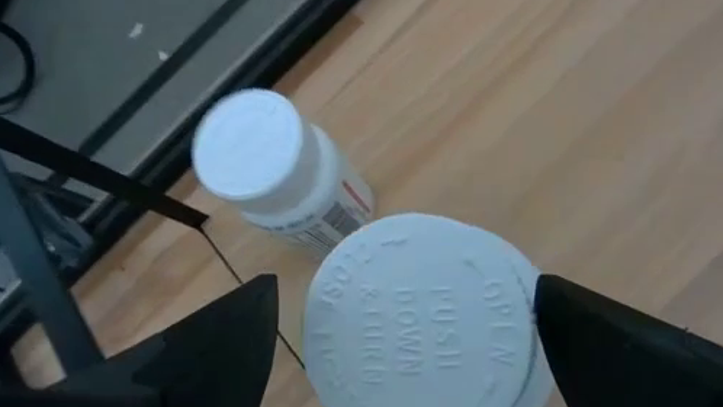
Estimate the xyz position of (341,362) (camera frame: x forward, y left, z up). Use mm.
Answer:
(98, 4, -33)

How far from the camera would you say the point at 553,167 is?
0.229 m

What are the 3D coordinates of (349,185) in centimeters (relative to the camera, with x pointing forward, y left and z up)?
(20.6, 0.5, 0.8)

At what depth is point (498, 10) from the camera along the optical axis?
0.864 feet

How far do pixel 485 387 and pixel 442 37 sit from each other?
0.222 metres

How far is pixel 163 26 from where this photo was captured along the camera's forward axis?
4.619 feet

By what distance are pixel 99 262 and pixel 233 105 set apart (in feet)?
0.723

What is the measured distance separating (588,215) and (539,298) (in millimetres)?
133

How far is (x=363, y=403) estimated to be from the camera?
96 mm

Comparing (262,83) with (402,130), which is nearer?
(402,130)

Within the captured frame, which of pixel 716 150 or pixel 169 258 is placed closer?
pixel 716 150

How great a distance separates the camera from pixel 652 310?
0.199 m

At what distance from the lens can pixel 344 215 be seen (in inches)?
8.10

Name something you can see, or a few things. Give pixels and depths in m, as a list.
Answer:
- small white bottle (267, 163): 0.166 m
- big white bottle (421, 337): 0.096 m

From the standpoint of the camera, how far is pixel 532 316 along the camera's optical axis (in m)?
0.094

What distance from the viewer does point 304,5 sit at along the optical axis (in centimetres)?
33.1

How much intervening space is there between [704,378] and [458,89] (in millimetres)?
214

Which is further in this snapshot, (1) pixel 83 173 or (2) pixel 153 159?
(2) pixel 153 159
